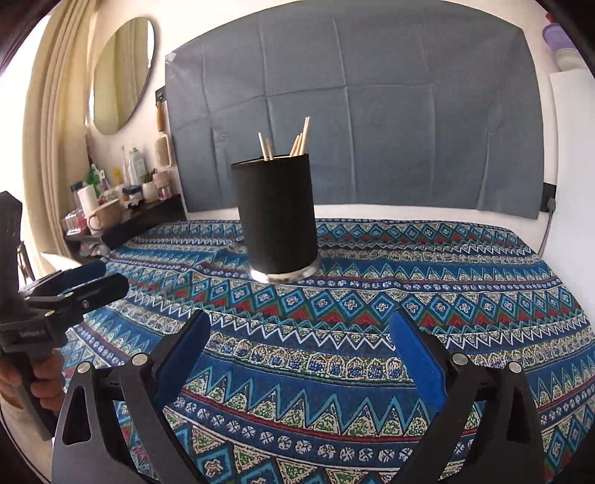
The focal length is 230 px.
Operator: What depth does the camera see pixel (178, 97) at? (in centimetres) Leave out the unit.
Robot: 56.5
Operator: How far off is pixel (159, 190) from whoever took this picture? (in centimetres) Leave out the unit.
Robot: 68.7
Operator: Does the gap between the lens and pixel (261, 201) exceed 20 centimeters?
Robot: Yep
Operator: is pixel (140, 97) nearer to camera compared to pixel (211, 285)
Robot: Nope
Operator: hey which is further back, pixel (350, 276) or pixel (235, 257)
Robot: pixel (235, 257)
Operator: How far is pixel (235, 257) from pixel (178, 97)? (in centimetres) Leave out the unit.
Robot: 61.5
